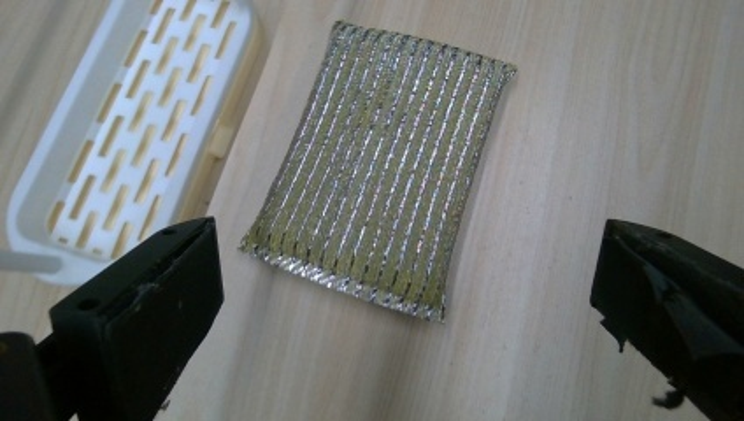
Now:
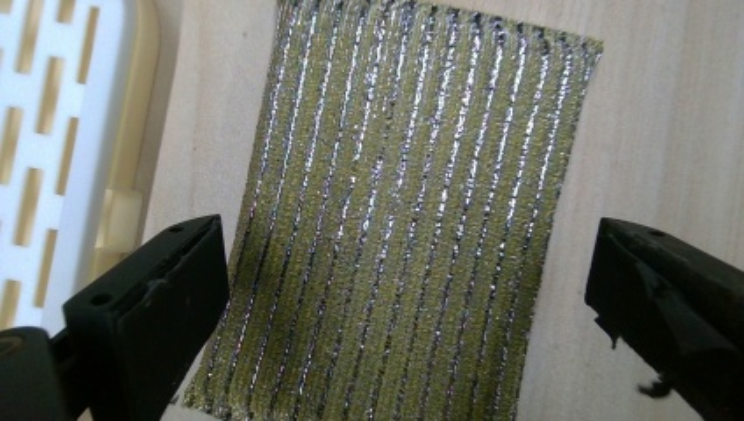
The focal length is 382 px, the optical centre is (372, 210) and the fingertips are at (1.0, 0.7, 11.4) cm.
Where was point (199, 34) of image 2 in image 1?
[283, 44]
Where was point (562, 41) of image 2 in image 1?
[492, 64]
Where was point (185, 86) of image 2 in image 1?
[270, 70]
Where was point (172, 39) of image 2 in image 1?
[268, 46]
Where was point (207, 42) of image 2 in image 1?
[287, 50]
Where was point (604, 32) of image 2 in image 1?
[518, 62]
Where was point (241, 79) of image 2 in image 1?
[303, 71]
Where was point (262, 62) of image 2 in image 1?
[317, 62]
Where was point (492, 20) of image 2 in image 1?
[452, 49]
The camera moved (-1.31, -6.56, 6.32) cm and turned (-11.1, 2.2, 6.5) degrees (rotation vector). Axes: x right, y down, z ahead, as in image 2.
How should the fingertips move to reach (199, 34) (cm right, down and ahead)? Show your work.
Same point in image 1: (283, 44)
Lens distortion: small
Corrected for the turn = (283, 44) rotated by (11.1, -2.2, -6.5) degrees = (231, -42)
Parallax in y = -42 − 34 = -76 px
Pixels from centre = -42 − 210 = -252 px
Depth = (focal length × move down − pixels from centre × move ahead) / parallax = (382 × (-6.56) − (-252) × 6.32) / (-76) = (-2505.92 − (-1592.64)) / (-76) = -913.28 / (-76) = 12.0 cm
Right of the camera = (x − centre x) × depth / focal length = (199 − 372) × 12.0 / 382 = -5.4 cm
Down from the camera = (y − centre y) × depth / focal length = (34 − 210) × 12.0 / 382 = -5.5 cm
Offset = (right, down, depth) − fingertips = (-5.4, -5.5, 12.0) − (1.0, 0.7, 11.4) = (-6.4, -6.2, 0.6) cm
Would the fingertips close on that exact spot? no
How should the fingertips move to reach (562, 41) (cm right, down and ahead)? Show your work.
Same point in image 1: (492, 64)
Lens distortion: small
Corrected for the turn = (492, 64) rotated by (11.1, -2.2, -6.5) degrees = (464, -40)
Parallax in x = 464 − 562 = -98 px
Pixels from centre = 464 − 372 = 92 px
Depth = (focal length × move right − pixels from centre × move ahead) / parallax = (382 × (-1.31) − 92 × 6.32) / (-98) = (-500.42 − 581.44) / (-98) = -1081.86 / (-98) = 11.0 cm
Right of the camera = (x − centre x) × depth / focal length = (562 − 372) × 11.0 / 382 = 5.5 cm
Down from the camera = (y − centre y) × depth / focal length = (41 − 210) × 11.0 / 382 = -4.9 cm
Offset = (right, down, depth) − fingertips = (5.5, -4.9, 11.0) − (1.0, 0.7, 11.4) = (4.5, -5.6, -0.4) cm
Would the fingertips close on that exact spot? no
